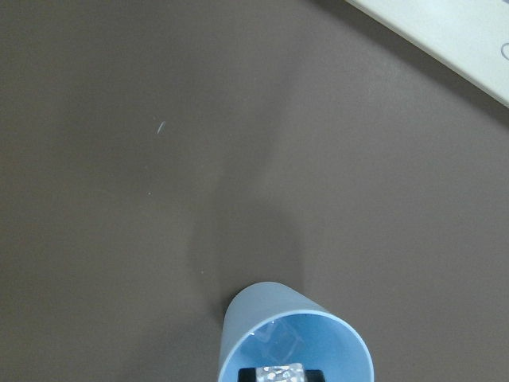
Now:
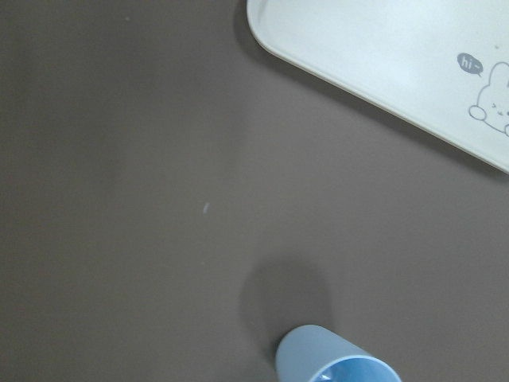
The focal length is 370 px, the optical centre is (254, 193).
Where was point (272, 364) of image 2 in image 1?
[220, 323]
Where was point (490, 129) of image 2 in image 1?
out of view
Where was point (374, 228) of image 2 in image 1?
[366, 178]
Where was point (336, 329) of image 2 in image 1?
[304, 293]
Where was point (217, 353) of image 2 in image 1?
[156, 301]
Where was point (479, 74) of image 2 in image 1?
out of view
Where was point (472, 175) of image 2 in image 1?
[494, 129]
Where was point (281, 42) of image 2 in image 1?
out of view
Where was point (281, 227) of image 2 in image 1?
[250, 160]
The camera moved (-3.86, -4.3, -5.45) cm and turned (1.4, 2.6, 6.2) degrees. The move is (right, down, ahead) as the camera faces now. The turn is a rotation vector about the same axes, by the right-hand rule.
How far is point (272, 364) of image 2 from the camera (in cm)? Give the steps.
In image 1: (220, 323)
Lens distortion: small
With the camera's turn undone = (220, 323) rotated by (-1.4, -2.6, -6.2) degrees = (218, 338)
Parallax in x = 218 - 272 = -54 px
Pixels from centre = 218 - 254 = -36 px
Depth = (focal length · move right - pixels from centre · move ahead) / parallax = (370 · (-3.86) - (-36) · (-5.45)) / (-54) = (-1428.2 - 196.2) / (-54) = -1624.4 / (-54) = 30.1 cm
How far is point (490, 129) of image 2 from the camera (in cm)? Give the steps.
In image 1: out of view, so can't triangulate
Depth ≈ 34.0 cm
